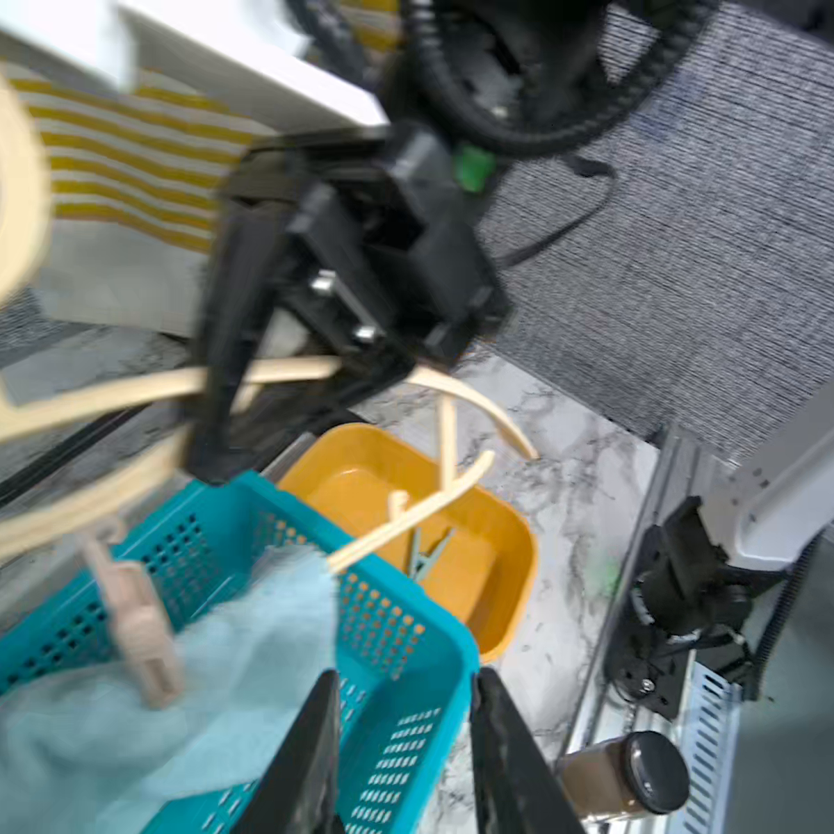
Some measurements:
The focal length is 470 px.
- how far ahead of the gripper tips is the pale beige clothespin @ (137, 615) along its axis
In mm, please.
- about 51 mm
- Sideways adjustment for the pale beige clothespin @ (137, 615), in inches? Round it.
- left 4 in
